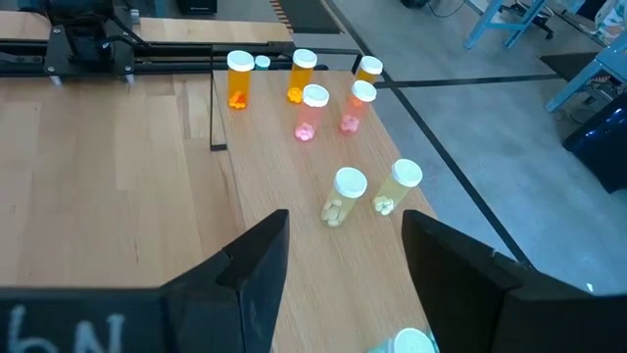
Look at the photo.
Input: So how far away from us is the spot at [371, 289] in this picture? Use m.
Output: Approximately 0.268 m
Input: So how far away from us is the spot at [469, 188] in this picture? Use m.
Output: Approximately 1.804 m
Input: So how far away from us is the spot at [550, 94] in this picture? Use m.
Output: Approximately 2.803 m
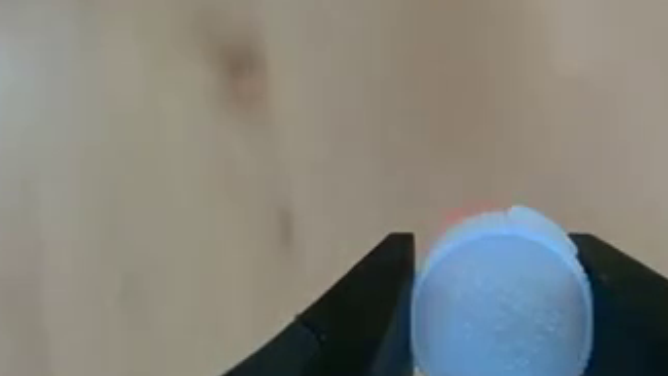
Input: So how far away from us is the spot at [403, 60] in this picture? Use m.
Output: Approximately 0.323 m
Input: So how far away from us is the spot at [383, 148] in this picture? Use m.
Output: Approximately 0.322 m
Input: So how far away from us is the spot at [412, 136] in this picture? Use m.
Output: Approximately 0.318 m
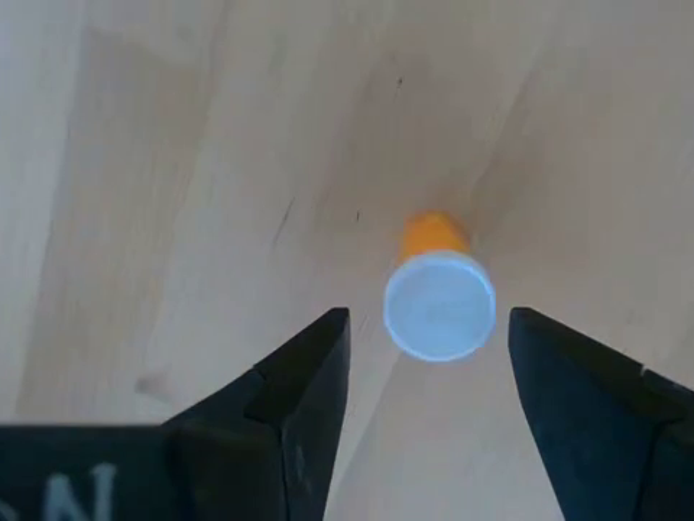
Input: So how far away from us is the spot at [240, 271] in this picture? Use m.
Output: Approximately 0.173 m
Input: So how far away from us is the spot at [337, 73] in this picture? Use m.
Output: Approximately 0.149 m
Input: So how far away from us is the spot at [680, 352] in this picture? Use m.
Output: Approximately 0.159 m
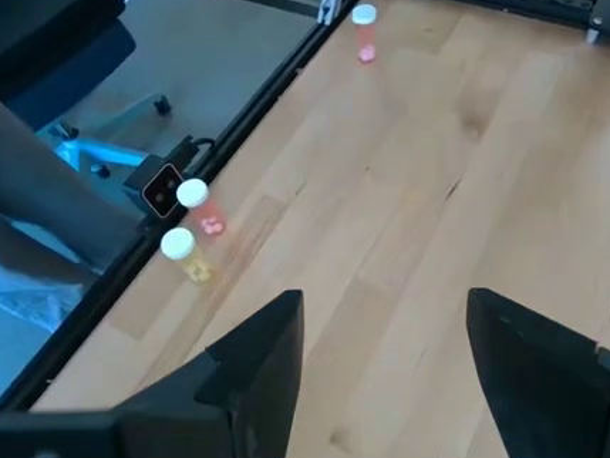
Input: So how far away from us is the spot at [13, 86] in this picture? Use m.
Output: Approximately 1.055 m
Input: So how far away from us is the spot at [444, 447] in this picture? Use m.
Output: Approximately 0.329 m
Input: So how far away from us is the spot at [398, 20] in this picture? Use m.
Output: Approximately 0.596 m
